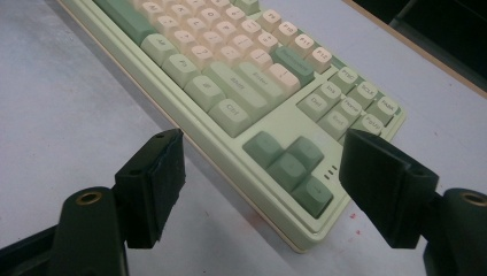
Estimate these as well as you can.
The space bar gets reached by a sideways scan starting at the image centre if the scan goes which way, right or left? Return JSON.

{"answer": "left"}

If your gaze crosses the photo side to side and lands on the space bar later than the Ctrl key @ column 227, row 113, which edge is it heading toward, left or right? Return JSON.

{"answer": "left"}

